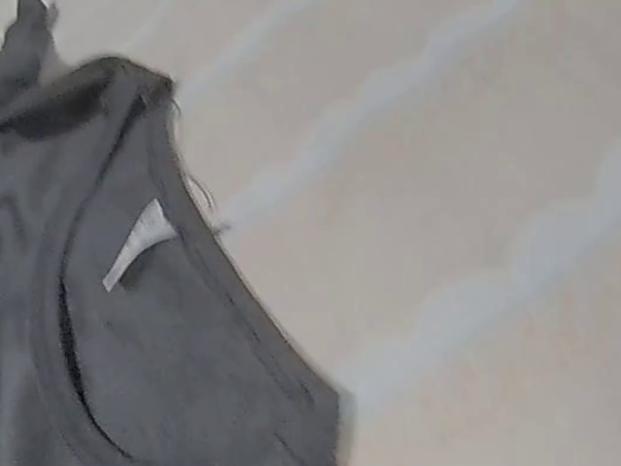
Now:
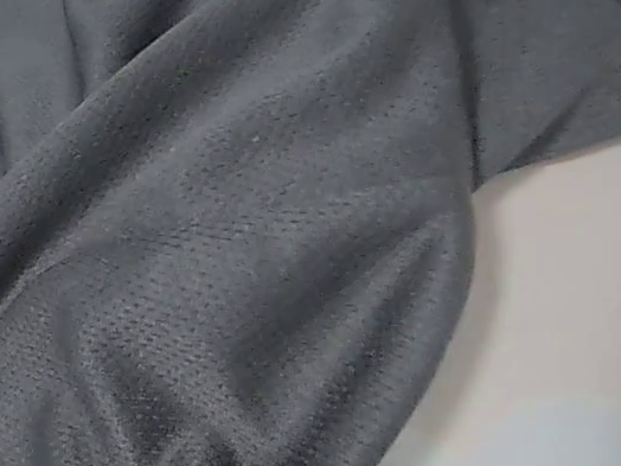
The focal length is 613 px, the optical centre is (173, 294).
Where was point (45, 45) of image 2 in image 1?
out of view
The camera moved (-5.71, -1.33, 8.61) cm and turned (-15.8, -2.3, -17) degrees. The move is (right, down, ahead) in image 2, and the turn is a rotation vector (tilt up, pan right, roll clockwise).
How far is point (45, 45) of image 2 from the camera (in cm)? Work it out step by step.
In image 1: out of view, so can't triangulate
Depth by eye ≈ 18.8 cm
